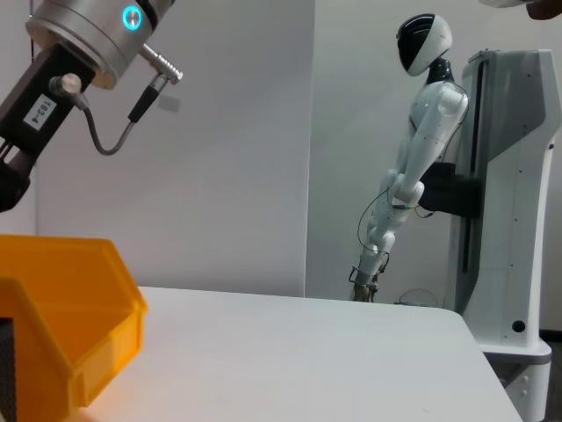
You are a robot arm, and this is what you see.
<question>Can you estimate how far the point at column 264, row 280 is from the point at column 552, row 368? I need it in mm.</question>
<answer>I'd say 2223 millimeters.</answer>
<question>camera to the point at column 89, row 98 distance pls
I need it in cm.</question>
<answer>Its depth is about 76.8 centimeters.</answer>
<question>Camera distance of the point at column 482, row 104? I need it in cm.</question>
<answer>Somewhere near 188.7 centimeters.</answer>
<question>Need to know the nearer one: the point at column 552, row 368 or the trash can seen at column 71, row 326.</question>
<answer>The trash can seen at column 71, row 326 is closer to the camera.</answer>
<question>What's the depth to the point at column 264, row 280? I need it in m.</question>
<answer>Looks like 0.778 meters.</answer>
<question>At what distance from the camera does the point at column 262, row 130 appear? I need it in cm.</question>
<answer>75.5 centimeters from the camera.</answer>
